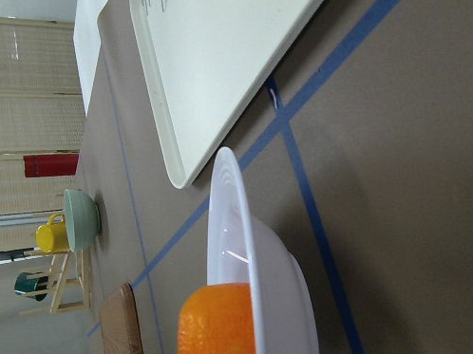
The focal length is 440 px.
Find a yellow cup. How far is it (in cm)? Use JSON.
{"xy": [51, 236], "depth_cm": 100.6}
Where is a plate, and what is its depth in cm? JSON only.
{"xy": [279, 341], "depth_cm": 15.9}
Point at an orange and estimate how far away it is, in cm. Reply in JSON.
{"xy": [217, 345], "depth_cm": 19.2}
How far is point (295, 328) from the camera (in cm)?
16.6
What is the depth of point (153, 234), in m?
0.574
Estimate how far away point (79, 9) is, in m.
1.486
